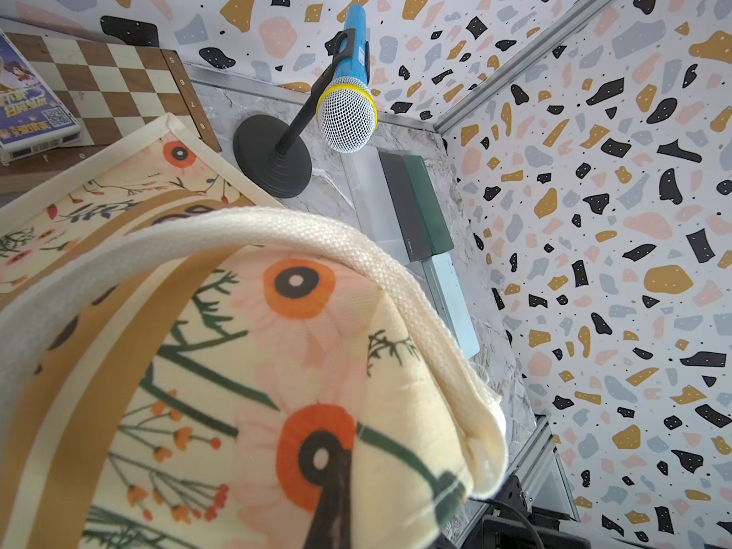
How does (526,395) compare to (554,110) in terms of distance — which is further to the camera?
(526,395)

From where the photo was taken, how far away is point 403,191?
60.9 cm

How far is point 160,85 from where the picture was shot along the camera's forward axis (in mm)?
354

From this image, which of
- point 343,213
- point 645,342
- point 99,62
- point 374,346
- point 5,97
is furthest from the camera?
point 645,342

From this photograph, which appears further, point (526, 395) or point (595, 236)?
point (526, 395)

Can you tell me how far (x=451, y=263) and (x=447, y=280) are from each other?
1.65 inches

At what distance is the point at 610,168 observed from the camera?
2.129 feet

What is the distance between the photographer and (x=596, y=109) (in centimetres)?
64.8

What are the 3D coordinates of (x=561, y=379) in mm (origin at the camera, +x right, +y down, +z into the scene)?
(469, 237, 771)

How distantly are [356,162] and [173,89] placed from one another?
296 millimetres

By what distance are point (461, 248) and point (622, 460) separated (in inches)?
22.59

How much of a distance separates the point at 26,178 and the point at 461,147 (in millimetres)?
801

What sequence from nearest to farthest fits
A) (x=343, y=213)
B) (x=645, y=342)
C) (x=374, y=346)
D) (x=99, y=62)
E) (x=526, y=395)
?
(x=374, y=346) → (x=99, y=62) → (x=343, y=213) → (x=645, y=342) → (x=526, y=395)

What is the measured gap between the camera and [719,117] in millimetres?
550

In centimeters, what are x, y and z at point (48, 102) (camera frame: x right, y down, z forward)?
(-26.7, -13.5, 27.0)

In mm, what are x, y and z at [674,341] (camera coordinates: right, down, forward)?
(601, 122, 629)

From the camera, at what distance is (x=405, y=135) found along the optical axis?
71.6 centimetres

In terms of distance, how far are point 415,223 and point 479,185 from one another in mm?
309

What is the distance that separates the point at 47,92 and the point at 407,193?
1.597ft

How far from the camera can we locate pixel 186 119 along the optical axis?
0.36 metres

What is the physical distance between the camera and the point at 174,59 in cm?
37.2

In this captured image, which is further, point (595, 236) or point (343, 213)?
point (595, 236)

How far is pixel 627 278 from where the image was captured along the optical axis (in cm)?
66.0
